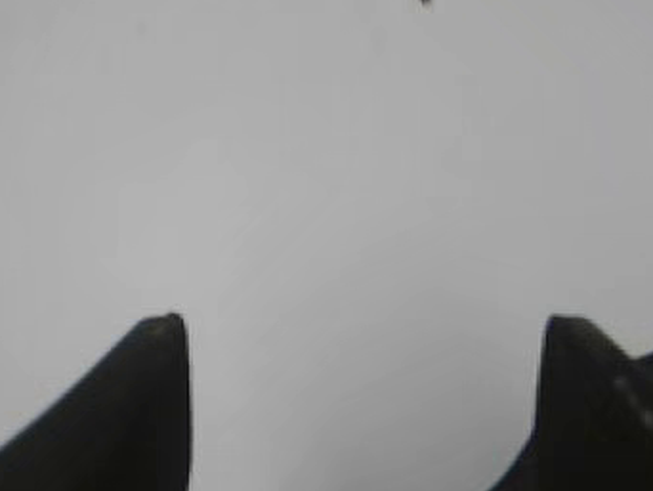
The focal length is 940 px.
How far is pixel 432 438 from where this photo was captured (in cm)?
32.3

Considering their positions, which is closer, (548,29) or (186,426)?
(186,426)

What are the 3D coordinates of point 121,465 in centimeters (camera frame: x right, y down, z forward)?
(-2.0, 2.1, 9.4)

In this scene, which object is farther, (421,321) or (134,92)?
(134,92)

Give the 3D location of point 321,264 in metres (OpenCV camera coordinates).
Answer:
(-0.002, 0.007, 0.343)

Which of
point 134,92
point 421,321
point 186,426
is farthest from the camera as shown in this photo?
point 134,92

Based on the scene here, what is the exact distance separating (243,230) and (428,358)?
3.19 inches

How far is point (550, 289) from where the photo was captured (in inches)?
13.29

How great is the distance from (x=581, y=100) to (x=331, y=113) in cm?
9.8

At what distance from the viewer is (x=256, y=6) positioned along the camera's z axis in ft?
1.243

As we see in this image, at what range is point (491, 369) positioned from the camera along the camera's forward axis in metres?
0.329

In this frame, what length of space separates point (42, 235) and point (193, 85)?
8.1cm

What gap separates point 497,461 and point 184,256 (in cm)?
12.9

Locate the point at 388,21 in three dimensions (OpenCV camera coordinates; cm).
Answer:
(2.5, -9.1, 37.5)

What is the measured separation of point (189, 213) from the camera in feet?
1.150

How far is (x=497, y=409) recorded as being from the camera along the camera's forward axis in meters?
0.325

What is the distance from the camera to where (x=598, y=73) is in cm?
36.5

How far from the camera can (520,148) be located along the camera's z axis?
356 millimetres

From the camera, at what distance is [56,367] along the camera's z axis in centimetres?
33.4

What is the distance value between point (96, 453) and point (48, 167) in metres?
0.288

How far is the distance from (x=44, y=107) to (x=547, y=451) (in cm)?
29.6

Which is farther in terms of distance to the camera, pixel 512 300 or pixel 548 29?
pixel 548 29

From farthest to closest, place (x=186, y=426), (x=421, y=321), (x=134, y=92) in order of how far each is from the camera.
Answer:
(x=134, y=92) → (x=421, y=321) → (x=186, y=426)
